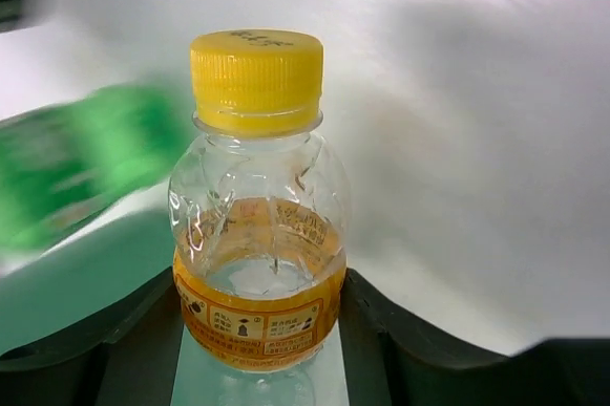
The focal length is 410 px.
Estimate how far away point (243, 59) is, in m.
0.090
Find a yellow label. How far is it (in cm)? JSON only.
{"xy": [254, 335], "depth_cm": 11.5}
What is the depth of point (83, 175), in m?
0.196
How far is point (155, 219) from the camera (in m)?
0.278
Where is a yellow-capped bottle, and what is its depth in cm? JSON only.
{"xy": [258, 188], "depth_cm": 11.0}
